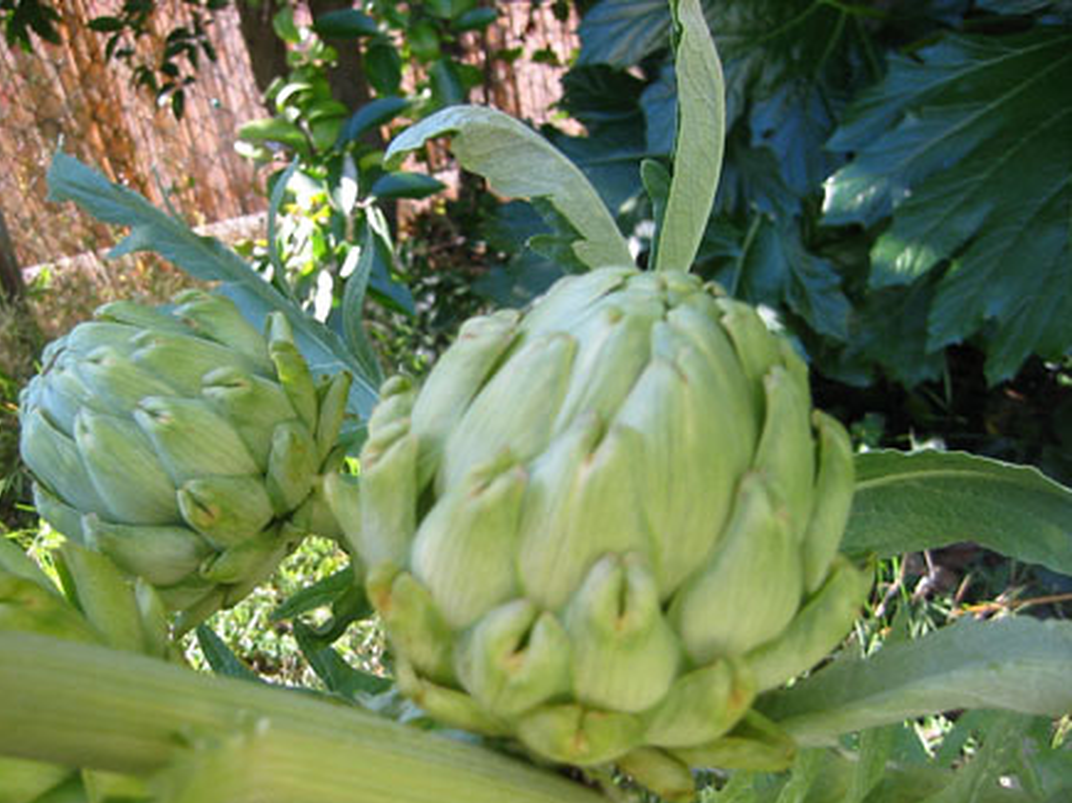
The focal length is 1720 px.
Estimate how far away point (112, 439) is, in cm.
41.6
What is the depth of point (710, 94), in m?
0.41
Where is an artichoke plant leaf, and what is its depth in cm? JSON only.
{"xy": [205, 267], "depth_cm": 50.4}
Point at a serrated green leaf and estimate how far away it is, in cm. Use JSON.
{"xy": [523, 173], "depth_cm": 42.0}
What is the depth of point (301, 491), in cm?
41.7
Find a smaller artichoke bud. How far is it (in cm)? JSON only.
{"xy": [183, 444], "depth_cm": 40.9}
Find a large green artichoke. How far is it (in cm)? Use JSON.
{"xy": [609, 525], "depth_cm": 31.3}
